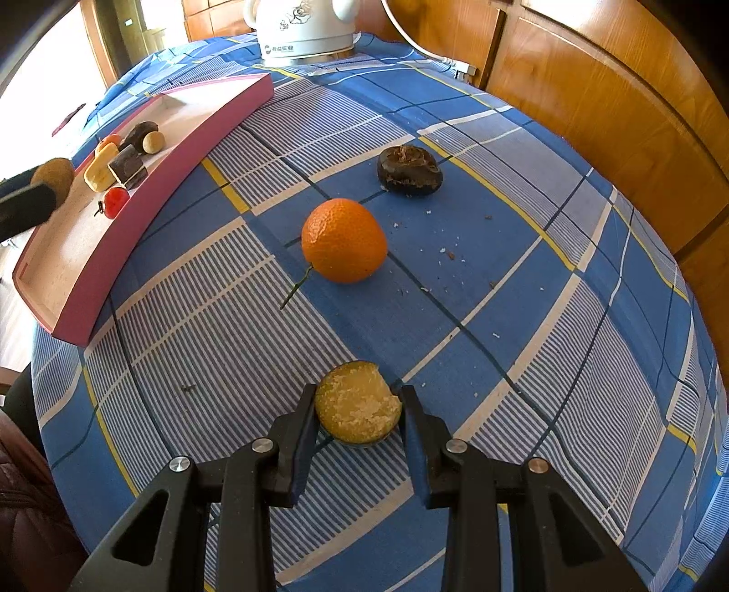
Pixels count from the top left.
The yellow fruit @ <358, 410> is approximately 29mm in width.
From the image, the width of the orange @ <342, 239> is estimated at 40mm.
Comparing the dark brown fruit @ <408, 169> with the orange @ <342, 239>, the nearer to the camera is the orange.
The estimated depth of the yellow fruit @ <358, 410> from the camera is 100mm.
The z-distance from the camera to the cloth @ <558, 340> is 140mm.
